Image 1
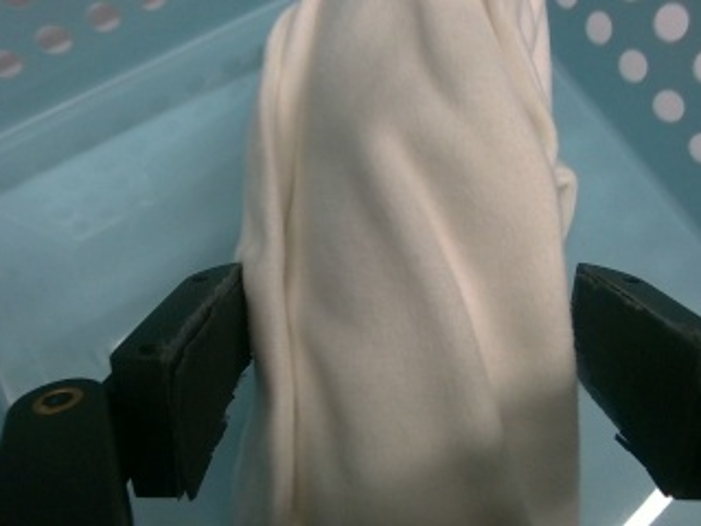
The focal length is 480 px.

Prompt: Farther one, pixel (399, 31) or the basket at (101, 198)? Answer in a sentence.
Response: The basket at (101, 198), it's more distant.

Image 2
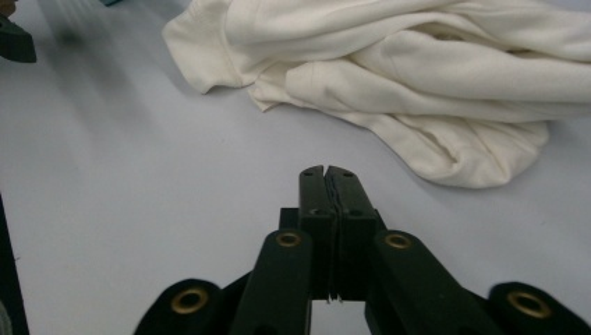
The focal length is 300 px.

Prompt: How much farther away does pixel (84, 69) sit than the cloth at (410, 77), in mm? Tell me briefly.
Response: 107 mm.

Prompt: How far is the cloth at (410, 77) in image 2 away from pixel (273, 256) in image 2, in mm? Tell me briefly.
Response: Approximately 118 mm.

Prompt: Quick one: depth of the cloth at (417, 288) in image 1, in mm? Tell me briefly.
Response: Looks like 68 mm.

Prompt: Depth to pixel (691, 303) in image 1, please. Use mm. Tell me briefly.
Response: 135 mm.

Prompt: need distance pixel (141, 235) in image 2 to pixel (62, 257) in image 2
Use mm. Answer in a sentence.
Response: I get 45 mm.

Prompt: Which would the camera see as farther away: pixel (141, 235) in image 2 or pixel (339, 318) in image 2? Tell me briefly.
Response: Pixel (141, 235) in image 2.

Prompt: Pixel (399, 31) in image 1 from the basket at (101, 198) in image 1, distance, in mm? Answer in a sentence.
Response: It's about 112 mm.

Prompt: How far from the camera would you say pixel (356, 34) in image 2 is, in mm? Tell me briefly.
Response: 151 mm or so.

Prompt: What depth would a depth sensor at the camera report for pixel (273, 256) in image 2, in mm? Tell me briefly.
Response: About 65 mm from the camera.

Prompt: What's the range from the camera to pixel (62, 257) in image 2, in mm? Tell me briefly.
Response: Close to 167 mm.

